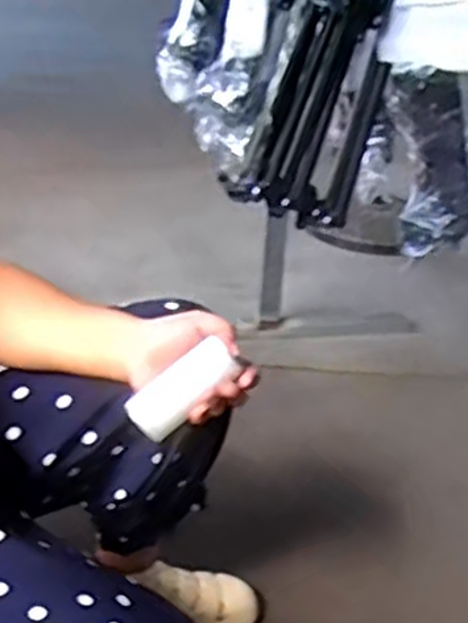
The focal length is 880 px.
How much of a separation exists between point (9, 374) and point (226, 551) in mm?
613

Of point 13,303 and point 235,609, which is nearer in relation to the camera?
point 13,303

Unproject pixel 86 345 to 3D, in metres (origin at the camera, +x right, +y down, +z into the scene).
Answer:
(-0.141, 0.035, 0.853)

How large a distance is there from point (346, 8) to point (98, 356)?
38.0 centimetres

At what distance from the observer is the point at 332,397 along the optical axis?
149.9 cm

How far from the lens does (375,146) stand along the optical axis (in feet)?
3.529

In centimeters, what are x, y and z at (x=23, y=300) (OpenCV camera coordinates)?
(-20.5, -0.8, 87.2)

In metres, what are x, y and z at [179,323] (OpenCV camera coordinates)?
(-0.050, 0.013, 0.829)

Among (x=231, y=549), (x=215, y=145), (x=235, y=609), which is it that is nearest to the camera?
(x=215, y=145)

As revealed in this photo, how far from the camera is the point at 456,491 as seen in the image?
1374mm

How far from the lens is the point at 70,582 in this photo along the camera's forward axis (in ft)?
2.353

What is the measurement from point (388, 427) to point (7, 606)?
0.896 metres

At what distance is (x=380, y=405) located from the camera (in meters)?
1.483

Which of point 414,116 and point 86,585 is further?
point 414,116

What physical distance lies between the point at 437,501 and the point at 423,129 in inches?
28.32

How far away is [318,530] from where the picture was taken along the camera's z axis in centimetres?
138.6

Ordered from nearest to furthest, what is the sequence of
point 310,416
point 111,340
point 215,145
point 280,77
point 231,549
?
point 280,77 < point 111,340 < point 215,145 < point 231,549 < point 310,416

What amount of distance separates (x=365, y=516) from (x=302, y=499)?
0.350ft

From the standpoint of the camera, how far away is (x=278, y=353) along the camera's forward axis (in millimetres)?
1846

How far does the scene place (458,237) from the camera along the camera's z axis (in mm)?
891

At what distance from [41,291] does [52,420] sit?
0.128 metres

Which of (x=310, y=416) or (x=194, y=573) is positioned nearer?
(x=194, y=573)

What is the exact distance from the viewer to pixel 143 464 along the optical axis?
894mm
